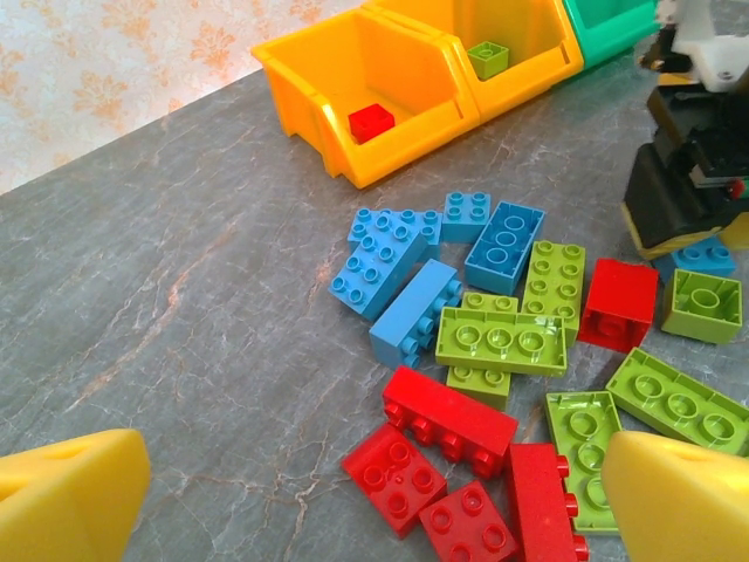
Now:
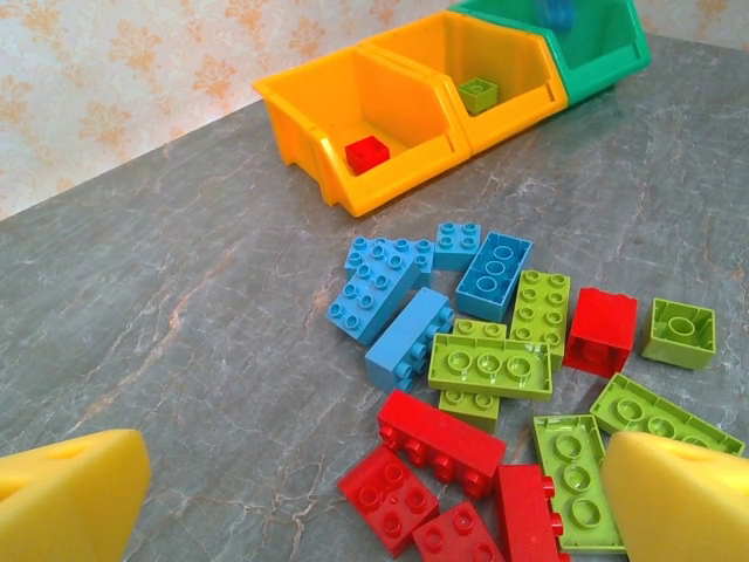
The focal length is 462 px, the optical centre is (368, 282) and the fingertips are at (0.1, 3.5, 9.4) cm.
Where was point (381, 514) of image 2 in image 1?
[386, 494]
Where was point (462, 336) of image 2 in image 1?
[472, 310]
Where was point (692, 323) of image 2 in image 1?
[716, 295]
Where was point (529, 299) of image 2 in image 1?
[542, 271]
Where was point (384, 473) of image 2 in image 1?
[389, 452]
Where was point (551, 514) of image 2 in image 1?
[565, 495]
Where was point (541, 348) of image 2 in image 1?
[555, 322]
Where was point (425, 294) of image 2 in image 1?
[432, 266]
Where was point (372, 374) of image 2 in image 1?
[377, 349]
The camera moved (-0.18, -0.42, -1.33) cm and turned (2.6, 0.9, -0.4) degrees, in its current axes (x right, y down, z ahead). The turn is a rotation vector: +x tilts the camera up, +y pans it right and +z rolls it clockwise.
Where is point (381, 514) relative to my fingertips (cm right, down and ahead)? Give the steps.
Match in image 1: (386, 494)
Lens distortion: small
Without the rotation = (386, 494) rotated by (-2.6, -0.9, 0.4) degrees = (377, 520)
Disparity in y = 520 - 514 = 6 px, too small to triangulate
Depth by eye ≈ 21.9 cm
Right of the camera = (x - centre x) * depth / focal length = (381 - 368) * 21.9 / 462 = 0.6 cm
Down from the camera = (y - centre y) * depth / focal length = (514 - 282) * 21.9 / 462 = 11.0 cm
From the fingertips = (right, down, depth) - fingertips = (0.6, 11.0, 21.9) - (0.1, 3.5, 9.4) = (0.5, 7.5, 12.5) cm
Is that point where the fingertips would close? no
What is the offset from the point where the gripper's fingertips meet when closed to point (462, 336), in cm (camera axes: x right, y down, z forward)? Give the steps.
Match in image 1: (472, 310)
Lens distortion: small
Without the rotation = (472, 310) rotated by (-2.6, -0.9, 0.4) degrees = (465, 332)
Disparity in y = 332 - 336 = -4 px, too small to triangulate
Depth by eye ≈ 26.5 cm
Right of the camera = (x - centre x) * depth / focal length = (462 - 368) * 26.5 / 462 = 5.4 cm
Down from the camera = (y - centre y) * depth / focal length = (336 - 282) * 26.5 / 462 = 3.1 cm
From the fingertips = (right, down, depth) - fingertips = (5.4, 3.1, 26.5) - (0.1, 3.5, 9.4) = (5.3, -0.4, 17.1) cm
Is that point where the fingertips would close? no
